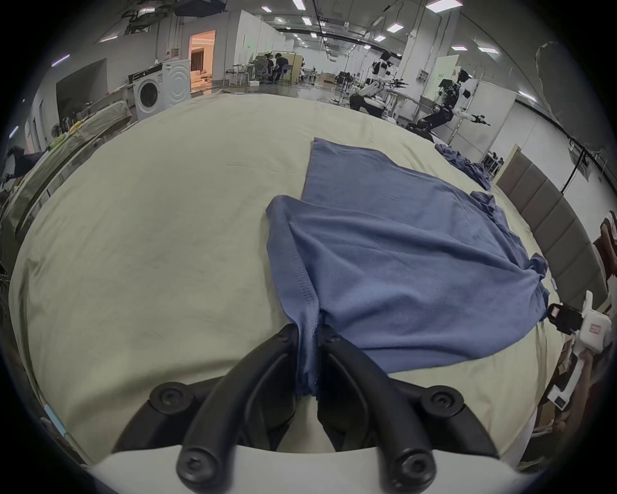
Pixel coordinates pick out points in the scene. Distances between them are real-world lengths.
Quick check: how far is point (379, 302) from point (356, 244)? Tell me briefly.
Straight-line distance, point (379, 302) to point (356, 244): 61 millimeters.

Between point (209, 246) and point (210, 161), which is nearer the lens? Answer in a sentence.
When point (210, 161) and point (209, 246) are compared by distance to the camera, the closer is point (209, 246).

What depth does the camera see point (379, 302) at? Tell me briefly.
Point (379, 302) is at a depth of 141 millimeters.

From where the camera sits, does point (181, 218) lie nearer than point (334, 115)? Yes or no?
yes

